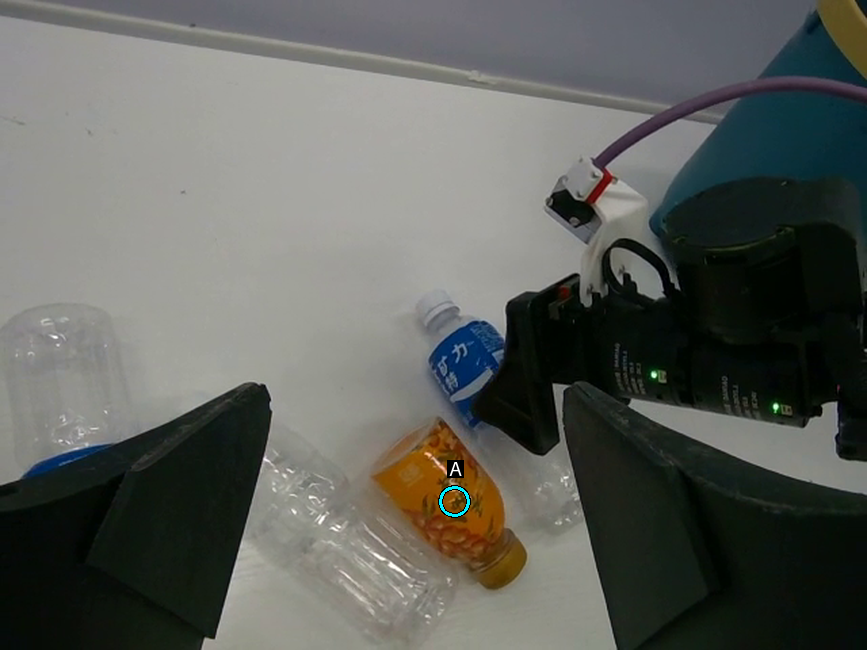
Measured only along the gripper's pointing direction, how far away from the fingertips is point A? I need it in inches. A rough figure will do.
2
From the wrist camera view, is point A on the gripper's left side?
No.
